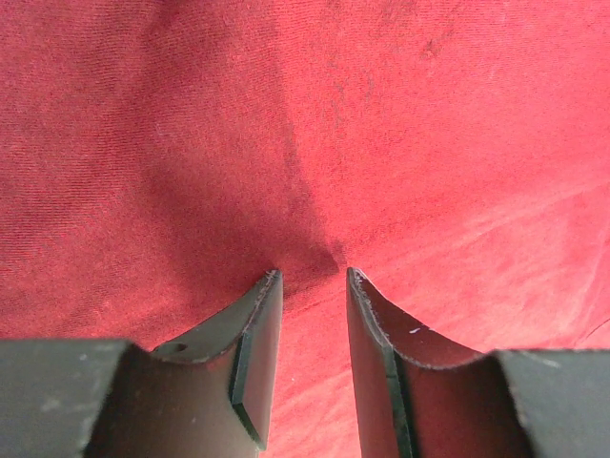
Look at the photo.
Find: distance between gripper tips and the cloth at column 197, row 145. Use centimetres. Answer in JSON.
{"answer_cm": 6.7}
